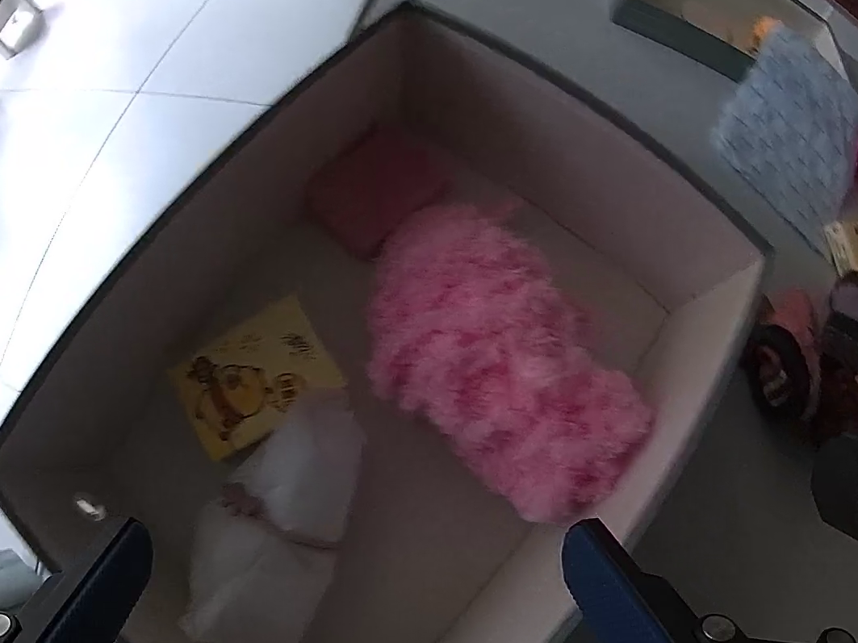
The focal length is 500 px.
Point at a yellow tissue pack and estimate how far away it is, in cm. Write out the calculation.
Position in the image: (254, 383)
Edges: (189, 421), (317, 336)
Span in pixels = sqrt((317 - 189)**2 + (421 - 336)**2) = 154 px
Actual span ~ 7.4 cm
Depth = focal length * actual span / span in pixels = 500 * 7.4 / 154 = 24.0 cm
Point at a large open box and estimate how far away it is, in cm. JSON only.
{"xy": [705, 286], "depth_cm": 20.5}
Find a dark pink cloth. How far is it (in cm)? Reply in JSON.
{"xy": [375, 189], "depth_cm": 24.7}
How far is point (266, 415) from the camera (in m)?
0.23
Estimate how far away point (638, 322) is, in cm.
24.6
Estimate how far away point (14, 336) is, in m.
0.89
